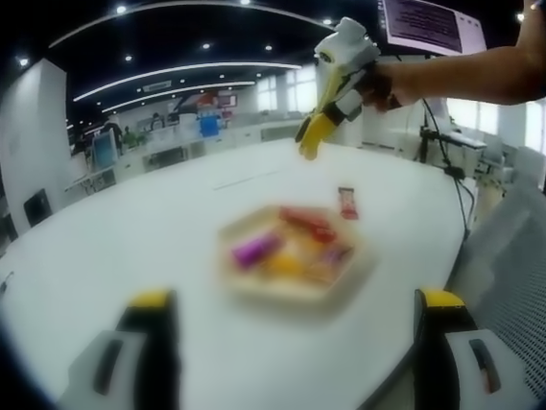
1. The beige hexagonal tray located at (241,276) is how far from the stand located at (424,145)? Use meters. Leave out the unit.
1.104
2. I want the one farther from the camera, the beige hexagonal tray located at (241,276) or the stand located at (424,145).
stand
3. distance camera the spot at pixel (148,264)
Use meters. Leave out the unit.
0.295
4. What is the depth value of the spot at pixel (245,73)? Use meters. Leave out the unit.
5.578
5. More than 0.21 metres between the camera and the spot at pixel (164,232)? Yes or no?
Yes
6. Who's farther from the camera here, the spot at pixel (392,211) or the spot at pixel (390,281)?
spot at pixel (392,211)
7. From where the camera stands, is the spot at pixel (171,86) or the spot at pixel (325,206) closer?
spot at pixel (325,206)
